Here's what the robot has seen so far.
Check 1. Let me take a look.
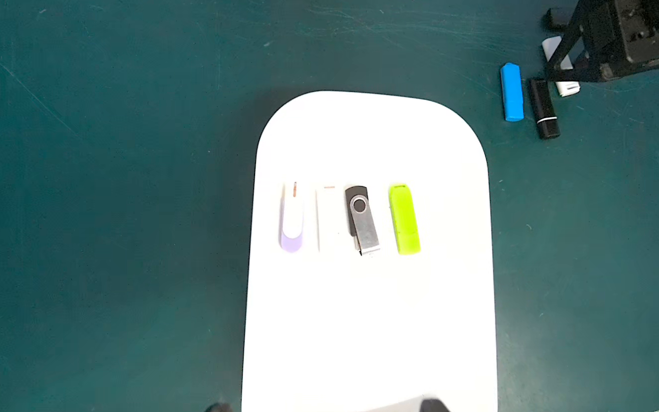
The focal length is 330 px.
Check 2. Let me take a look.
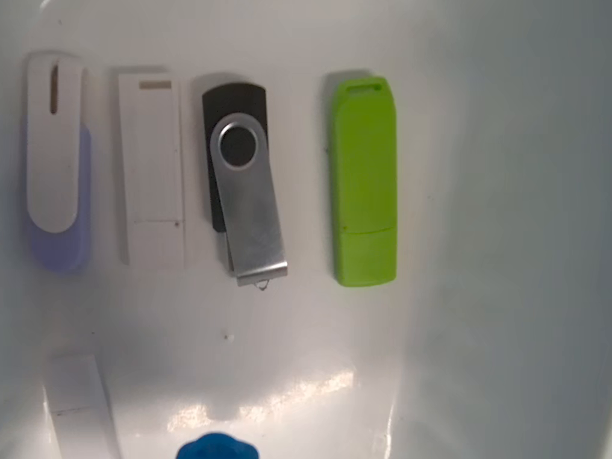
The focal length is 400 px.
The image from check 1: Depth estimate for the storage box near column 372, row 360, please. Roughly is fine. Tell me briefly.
0.27 meters.
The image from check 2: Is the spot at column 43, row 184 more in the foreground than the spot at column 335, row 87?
yes
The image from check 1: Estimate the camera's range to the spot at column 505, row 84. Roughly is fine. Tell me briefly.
Looks like 0.32 meters.
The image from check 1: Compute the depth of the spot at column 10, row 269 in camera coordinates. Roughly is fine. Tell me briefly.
It's about 0.25 meters away.
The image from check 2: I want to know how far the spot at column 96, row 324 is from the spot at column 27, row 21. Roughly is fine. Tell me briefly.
0.09 meters
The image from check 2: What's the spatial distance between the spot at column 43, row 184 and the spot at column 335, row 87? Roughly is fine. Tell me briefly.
About 0.09 meters.
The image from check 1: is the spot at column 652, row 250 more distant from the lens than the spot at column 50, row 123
yes
